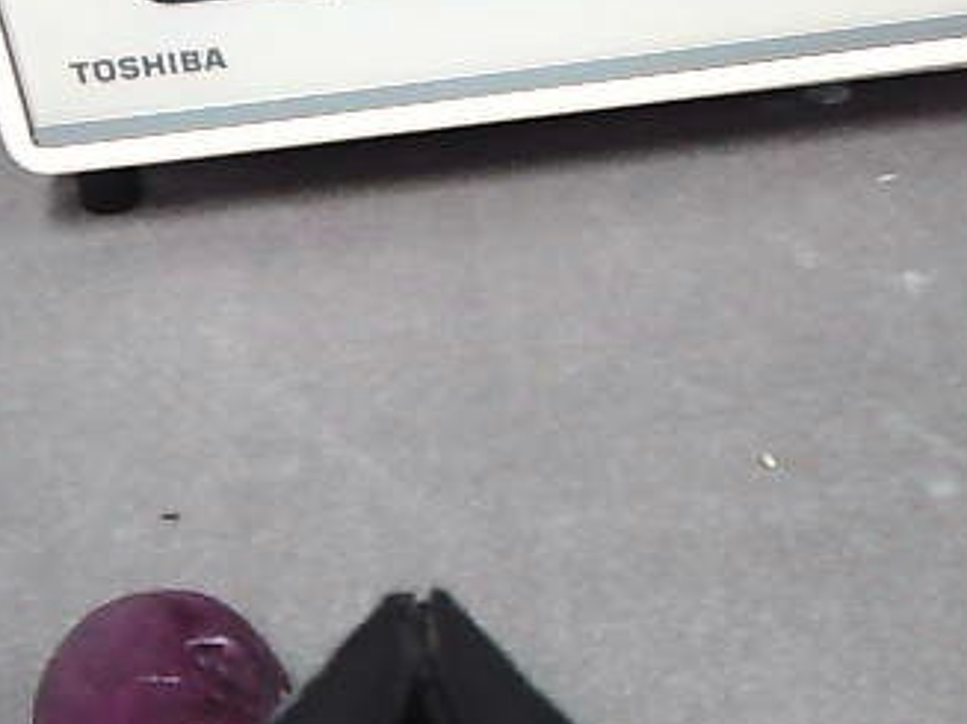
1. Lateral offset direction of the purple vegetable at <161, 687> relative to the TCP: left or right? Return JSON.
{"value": "left"}
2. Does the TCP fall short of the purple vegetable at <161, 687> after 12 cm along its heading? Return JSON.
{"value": false}
